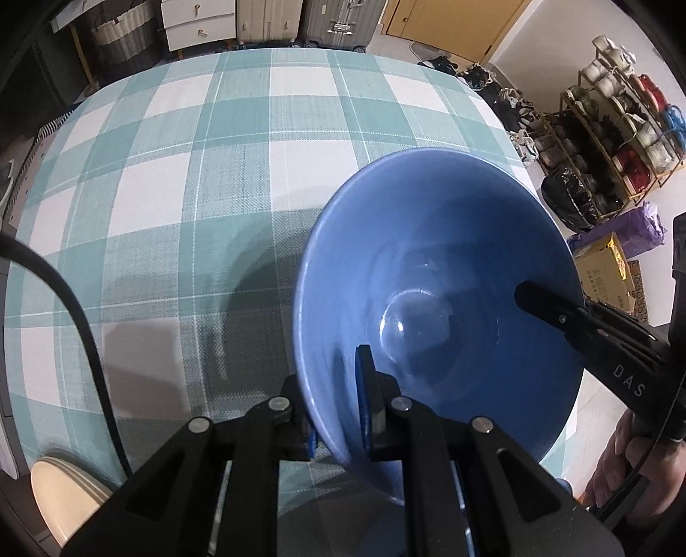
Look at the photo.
1. Estimate the camera's range to the checked tablecloth at [180, 180].
I'd estimate 175 mm.
2. Which of the two, the blue bowl at [428, 239] or point [298, 78], is further from the camera?
I think point [298, 78].
3. Report the depth value at point [433, 431].
Point [433, 431] sits about 63 mm away.
4. Roughly how far is the checked tablecloth at [180, 180] from point [188, 168] in the actual scene?
Best guess: 13 mm.
5. closer to camera: point [328, 318] or point [379, 300]?
Pretty sure it's point [328, 318].
6. Point [239, 386] is less than 80 mm from camera, true? Return a boolean.
False
7. Estimate the distance that separates the blue bowl at [428, 239] and point [433, 431].
About 120 mm, straight-line.
8. What's the as-the-crow-flies distance from point [491, 382] to point [328, 318]?
That's roughly 130 mm.
